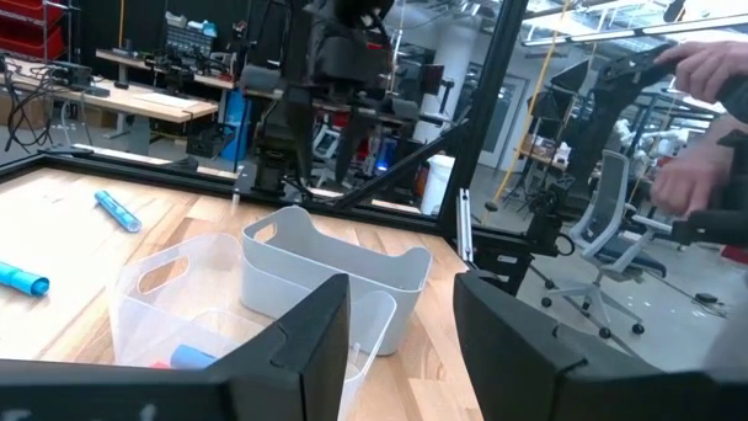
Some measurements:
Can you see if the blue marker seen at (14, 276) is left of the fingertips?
yep

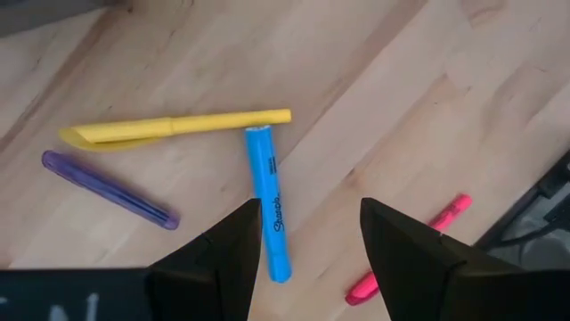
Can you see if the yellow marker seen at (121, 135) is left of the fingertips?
yep

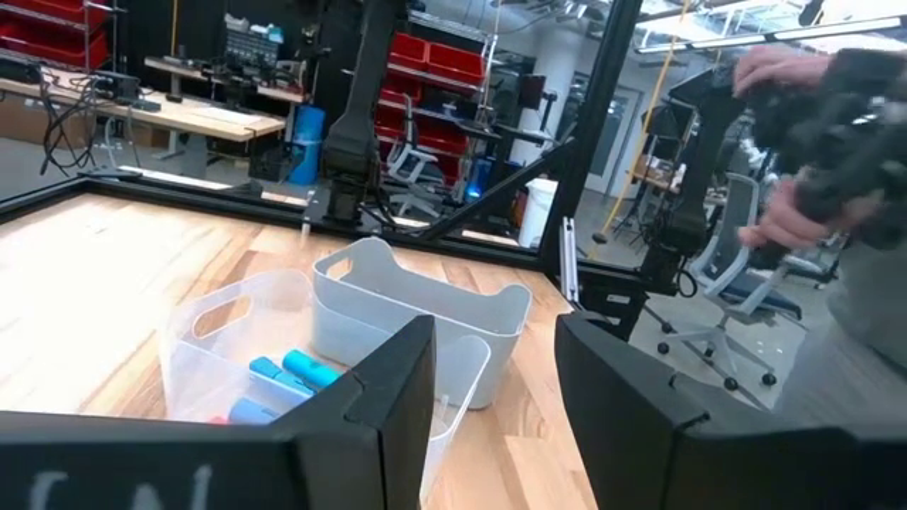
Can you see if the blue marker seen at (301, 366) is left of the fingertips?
yep

